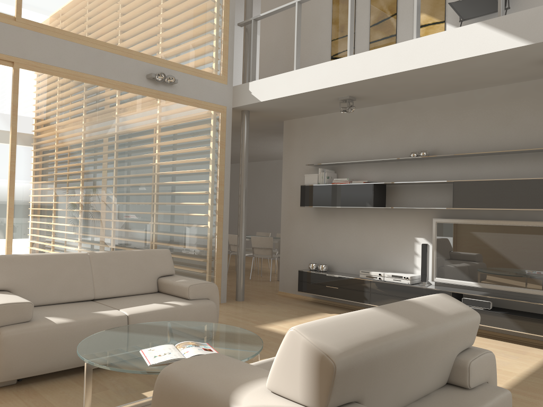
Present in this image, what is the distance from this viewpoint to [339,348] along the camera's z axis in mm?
1619

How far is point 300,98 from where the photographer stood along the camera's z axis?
19.3 feet

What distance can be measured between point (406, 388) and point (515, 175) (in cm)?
375

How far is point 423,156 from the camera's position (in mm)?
5467

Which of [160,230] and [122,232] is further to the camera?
[160,230]

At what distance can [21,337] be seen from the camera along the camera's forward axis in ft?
10.5

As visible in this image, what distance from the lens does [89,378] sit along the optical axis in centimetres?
273

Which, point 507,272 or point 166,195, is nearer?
point 507,272

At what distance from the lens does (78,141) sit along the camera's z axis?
5026 mm

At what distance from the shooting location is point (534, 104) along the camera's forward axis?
4.85 meters

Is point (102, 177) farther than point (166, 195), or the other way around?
point (166, 195)

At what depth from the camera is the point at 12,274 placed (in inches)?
149

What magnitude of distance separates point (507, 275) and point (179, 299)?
3.35 metres

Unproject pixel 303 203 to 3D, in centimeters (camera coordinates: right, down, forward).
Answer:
(45, 0, 661)

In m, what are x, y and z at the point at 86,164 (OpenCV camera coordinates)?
(-2.00, -0.43, 5.09)

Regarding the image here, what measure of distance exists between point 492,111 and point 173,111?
3714 mm

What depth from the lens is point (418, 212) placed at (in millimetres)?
5706

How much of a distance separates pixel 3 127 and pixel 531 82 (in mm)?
5307

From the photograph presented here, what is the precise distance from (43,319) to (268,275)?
6.20 meters

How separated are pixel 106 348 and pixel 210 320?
4.84 feet

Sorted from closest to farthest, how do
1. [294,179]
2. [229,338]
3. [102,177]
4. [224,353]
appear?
[224,353] → [229,338] → [102,177] → [294,179]

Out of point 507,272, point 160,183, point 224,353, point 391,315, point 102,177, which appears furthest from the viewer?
point 160,183

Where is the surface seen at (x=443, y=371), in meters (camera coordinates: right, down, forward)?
(0.81, 0.79, 2.21)
